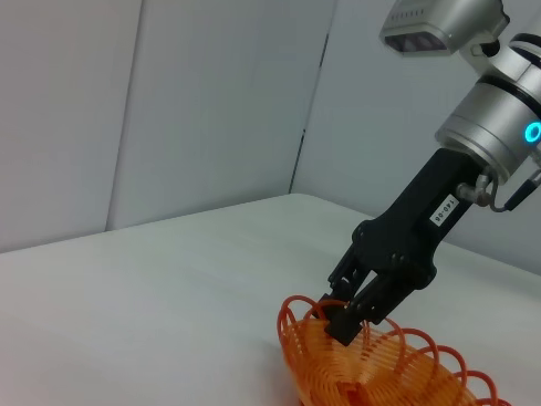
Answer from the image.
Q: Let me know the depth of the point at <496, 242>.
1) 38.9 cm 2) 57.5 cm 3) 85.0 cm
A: 3
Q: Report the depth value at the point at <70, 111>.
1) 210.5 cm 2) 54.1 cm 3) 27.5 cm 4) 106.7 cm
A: 2
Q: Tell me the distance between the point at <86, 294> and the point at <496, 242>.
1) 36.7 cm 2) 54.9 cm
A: 2
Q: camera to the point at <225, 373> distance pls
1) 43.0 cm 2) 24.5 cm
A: 1
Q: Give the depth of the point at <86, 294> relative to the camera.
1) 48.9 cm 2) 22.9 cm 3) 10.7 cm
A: 1
